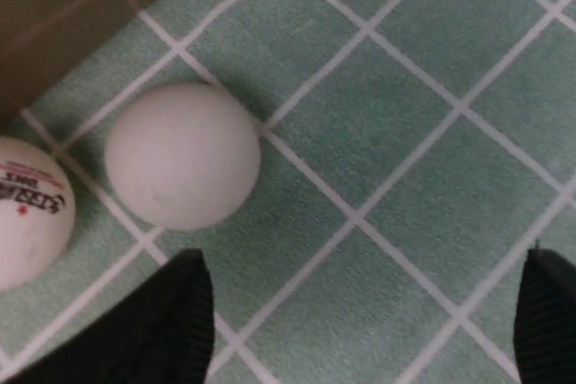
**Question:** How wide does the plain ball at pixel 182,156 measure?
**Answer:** 41mm

